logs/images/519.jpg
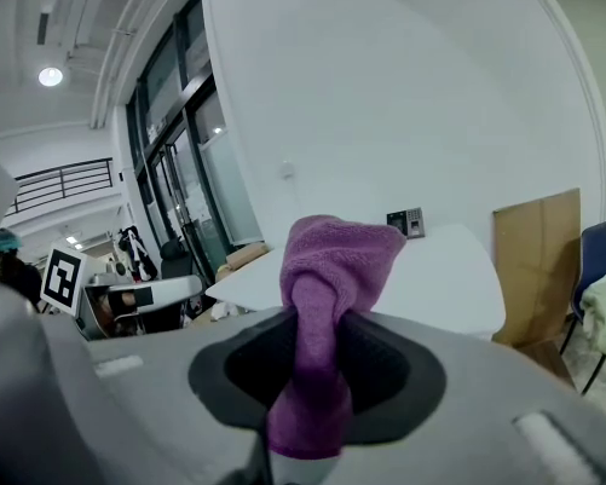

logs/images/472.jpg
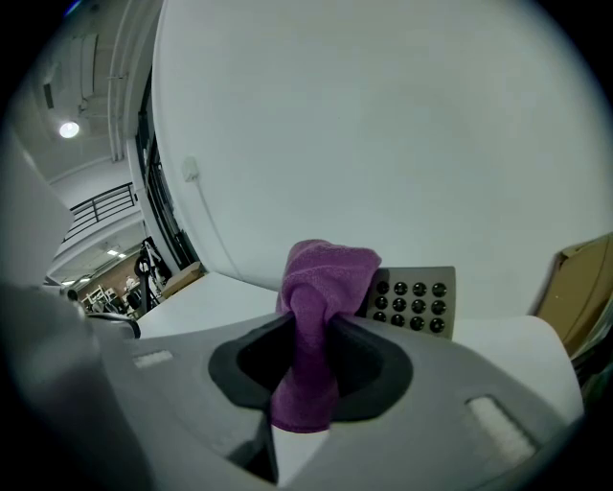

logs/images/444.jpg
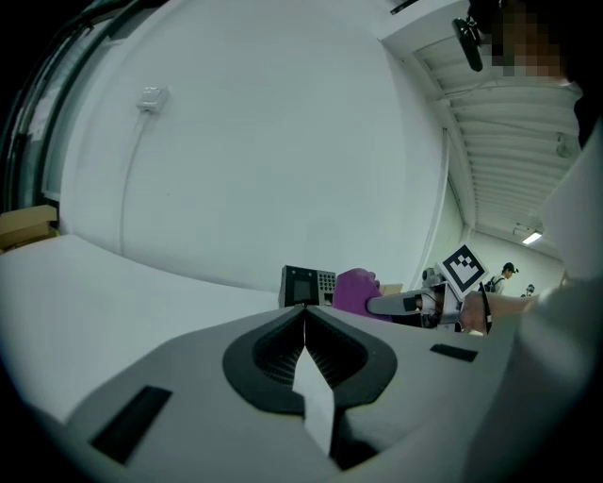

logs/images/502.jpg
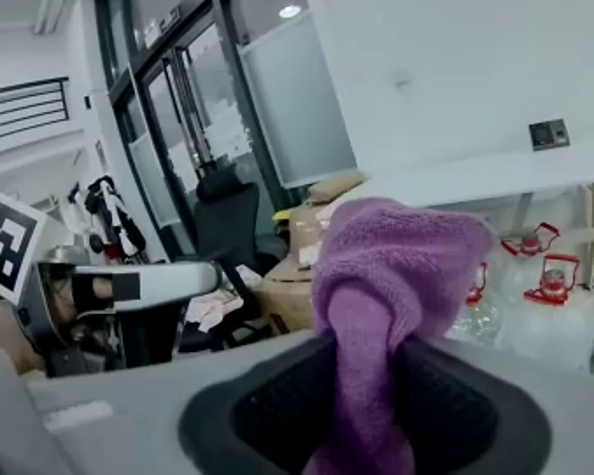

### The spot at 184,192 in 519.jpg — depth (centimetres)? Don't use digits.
two hundred thirty-eight centimetres

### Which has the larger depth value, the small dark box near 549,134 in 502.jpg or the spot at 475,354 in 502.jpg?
the small dark box near 549,134 in 502.jpg

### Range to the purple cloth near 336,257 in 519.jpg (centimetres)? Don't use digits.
eleven centimetres

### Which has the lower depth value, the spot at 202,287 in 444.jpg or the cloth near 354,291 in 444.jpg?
the cloth near 354,291 in 444.jpg

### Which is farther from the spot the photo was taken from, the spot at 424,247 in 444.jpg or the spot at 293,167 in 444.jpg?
the spot at 424,247 in 444.jpg

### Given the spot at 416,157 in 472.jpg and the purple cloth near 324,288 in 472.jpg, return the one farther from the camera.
the spot at 416,157 in 472.jpg

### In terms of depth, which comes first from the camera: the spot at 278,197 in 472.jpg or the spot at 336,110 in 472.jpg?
the spot at 336,110 in 472.jpg

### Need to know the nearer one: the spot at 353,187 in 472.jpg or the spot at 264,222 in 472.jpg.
the spot at 353,187 in 472.jpg

